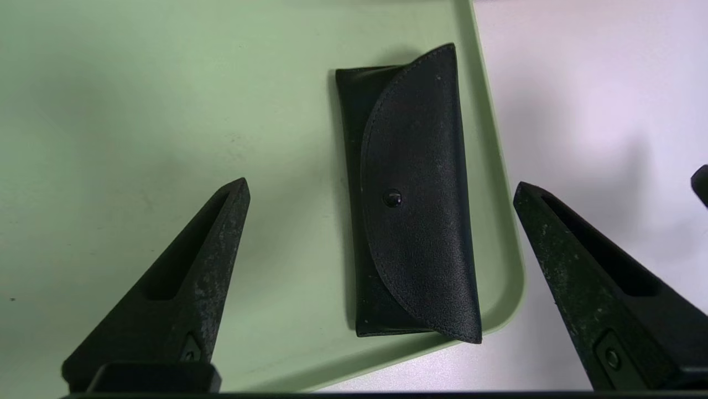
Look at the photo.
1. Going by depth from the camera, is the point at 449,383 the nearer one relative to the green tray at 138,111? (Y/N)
N
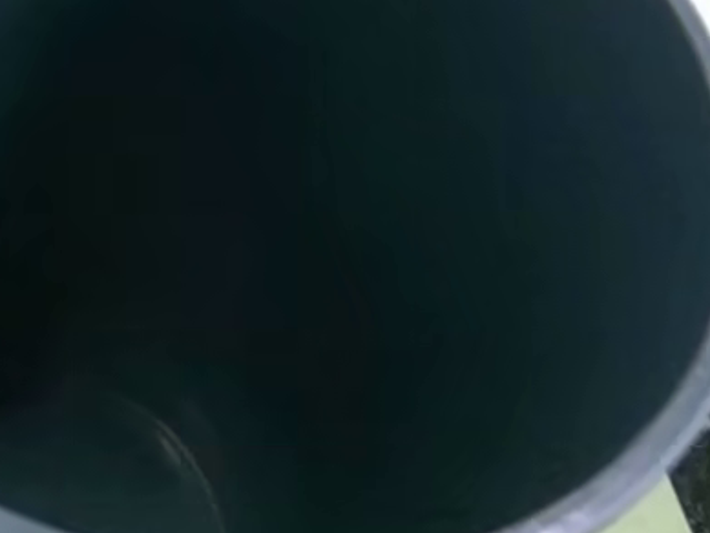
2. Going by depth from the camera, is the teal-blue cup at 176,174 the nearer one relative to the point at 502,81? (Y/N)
N
